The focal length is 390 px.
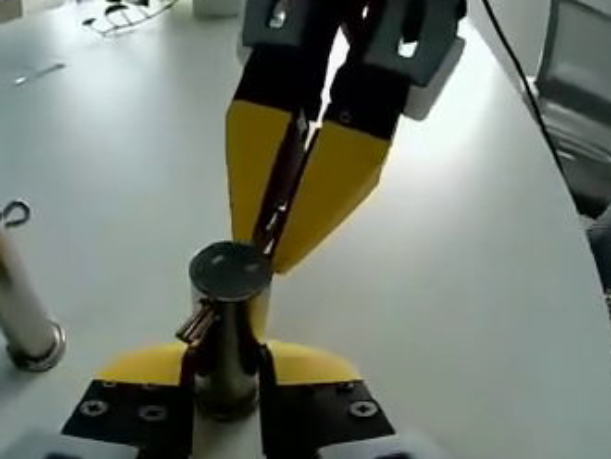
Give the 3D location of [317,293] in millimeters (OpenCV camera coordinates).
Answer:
(6, 29, 175)

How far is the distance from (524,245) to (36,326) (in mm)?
256

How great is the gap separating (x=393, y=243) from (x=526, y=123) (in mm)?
314

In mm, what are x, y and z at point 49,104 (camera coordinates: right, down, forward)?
(-241, -115, 300)

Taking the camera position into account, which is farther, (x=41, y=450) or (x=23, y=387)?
(x=23, y=387)

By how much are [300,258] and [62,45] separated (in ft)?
1.995

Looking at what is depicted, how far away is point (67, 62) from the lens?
41.2 cm

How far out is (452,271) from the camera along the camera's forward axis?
19.7 cm

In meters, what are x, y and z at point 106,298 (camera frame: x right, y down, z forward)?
(-0.084, 0.032, 0.152)

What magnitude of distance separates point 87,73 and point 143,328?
369 millimetres

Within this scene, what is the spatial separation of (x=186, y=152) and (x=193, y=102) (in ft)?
0.308

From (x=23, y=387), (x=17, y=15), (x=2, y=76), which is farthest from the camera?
(x=17, y=15)

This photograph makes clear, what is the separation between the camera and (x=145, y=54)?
0.442m

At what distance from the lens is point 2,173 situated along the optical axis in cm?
20.6

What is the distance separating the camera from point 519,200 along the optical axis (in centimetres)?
26.0

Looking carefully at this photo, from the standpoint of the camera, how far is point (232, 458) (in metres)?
0.112

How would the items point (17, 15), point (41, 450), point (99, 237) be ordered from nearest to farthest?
point (41, 450) < point (99, 237) < point (17, 15)

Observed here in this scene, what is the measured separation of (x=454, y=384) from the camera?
0.145m

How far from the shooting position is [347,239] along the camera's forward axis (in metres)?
0.206

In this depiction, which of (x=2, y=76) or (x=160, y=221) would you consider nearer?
(x=160, y=221)

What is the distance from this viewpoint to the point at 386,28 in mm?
116

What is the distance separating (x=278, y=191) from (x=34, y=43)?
0.658 m

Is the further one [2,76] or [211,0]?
[211,0]
